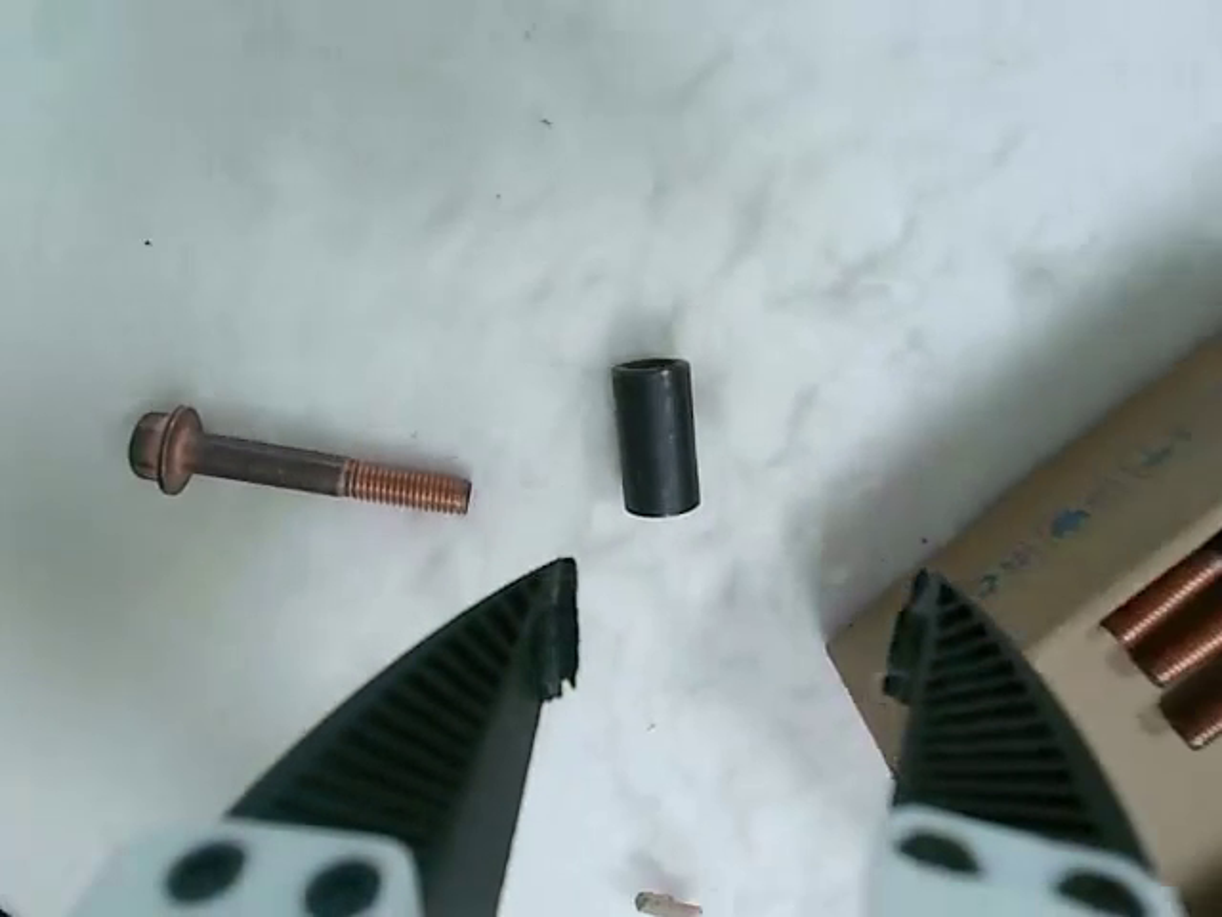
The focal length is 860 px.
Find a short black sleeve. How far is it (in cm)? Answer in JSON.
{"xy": [653, 436], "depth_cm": 18.9}
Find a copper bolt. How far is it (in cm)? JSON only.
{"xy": [296, 465], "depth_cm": 19.4}
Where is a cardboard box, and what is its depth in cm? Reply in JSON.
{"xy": [1041, 554], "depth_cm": 18.5}
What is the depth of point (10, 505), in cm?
20.4
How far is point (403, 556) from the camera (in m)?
0.21
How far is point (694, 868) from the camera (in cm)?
23.4
